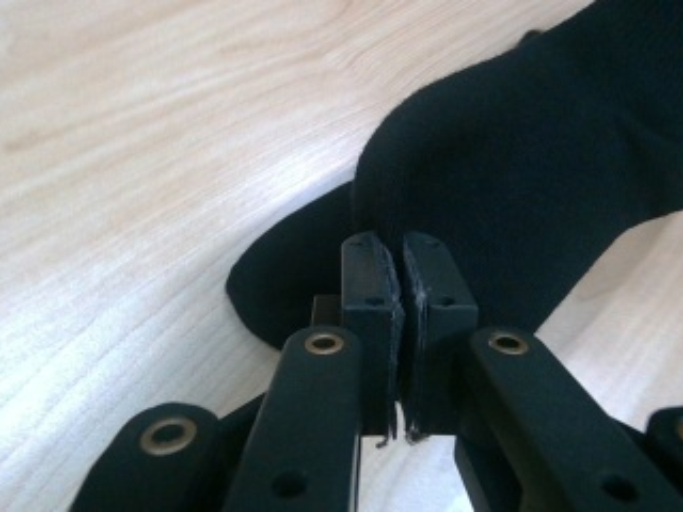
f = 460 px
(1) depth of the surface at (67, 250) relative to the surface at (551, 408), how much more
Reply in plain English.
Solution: The offset in depth of the surface at (67, 250) relative to the surface at (551, 408) is 13 cm.
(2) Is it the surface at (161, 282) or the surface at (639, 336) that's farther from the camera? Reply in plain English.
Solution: For the surface at (161, 282) versus the surface at (639, 336), the deeper object is the surface at (639, 336).
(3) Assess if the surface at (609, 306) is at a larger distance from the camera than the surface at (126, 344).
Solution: Yes.
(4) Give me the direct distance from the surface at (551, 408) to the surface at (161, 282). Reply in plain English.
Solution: Going straight from the surface at (551, 408) to the surface at (161, 282) covers 17 cm.
